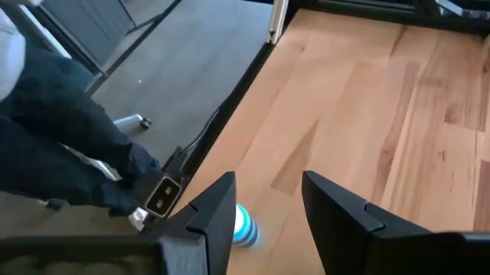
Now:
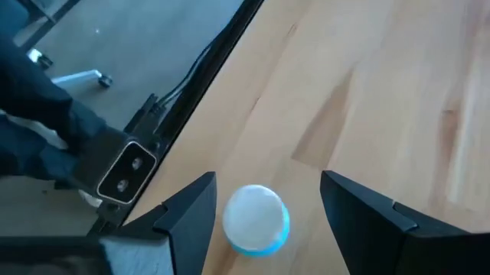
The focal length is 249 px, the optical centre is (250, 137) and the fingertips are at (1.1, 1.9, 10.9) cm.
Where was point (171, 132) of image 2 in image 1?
[190, 171]
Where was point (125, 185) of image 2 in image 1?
[161, 203]
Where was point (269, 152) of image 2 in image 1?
[255, 183]
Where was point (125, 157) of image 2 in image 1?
[162, 186]
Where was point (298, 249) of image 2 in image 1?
[271, 248]
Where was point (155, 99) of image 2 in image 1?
[180, 149]
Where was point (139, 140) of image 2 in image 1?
[170, 175]
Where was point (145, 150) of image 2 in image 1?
[173, 182]
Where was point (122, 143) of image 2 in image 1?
[160, 178]
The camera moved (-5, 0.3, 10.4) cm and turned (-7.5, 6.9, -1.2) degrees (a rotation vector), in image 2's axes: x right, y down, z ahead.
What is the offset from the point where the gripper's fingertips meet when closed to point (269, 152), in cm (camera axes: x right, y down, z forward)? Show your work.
In image 1: (255, 183)
Lens distortion: small
Corrected for the turn = (255, 183) rotated by (7.5, -6.9, 1.2) degrees = (224, 150)
Shift in x = 224 - 269 = -45 px
Pixels from centre = 224 - 250 = -26 px
Depth = (focal length · move right - pixels from centre · move ahead) / shift = (249 · (-5) - (-26) · 10.4) / (-45) = (-1245 - (-270.4)) / (-45) = -974.6 / (-45) = 21.7 cm
Right of the camera = (x - centre x) · depth / focal length = (269 - 250) · 21.7 / 249 = 1.7 cm
Down from the camera = (y - centre y) · depth / focal length = (152 - 137) · 21.7 / 249 = 1.3 cm
Offset = (right, down, depth) - fingertips = (1.7, 1.3, 21.7) - (1.1, 1.9, 10.9) = (0.6, -0.6, 10.8) cm
Between the fingers? no
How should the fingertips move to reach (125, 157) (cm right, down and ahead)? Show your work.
In image 1: (162, 186)
Lens distortion: small
Corrected for the turn = (162, 186) rotated by (7.5, -6.9, 1.2) degrees = (128, 152)
Shift in y = 152 - 157 = -5 px, too small to triangulate
Depth by eye ≈ 17.4 cm
Right of the camera = (x - centre x) · depth / focal length = (125 - 250) · 17.4 / 249 = -8.7 cm
Down from the camera = (y - centre y) · depth / focal length = (157 - 137) · 17.4 / 249 = 1.4 cm
Offset = (right, down, depth) - fingertips = (-8.7, 1.4, 17.4) - (1.1, 1.9, 10.9) = (-9.8, -0.5, 6.5) cm
Between the fingers? no
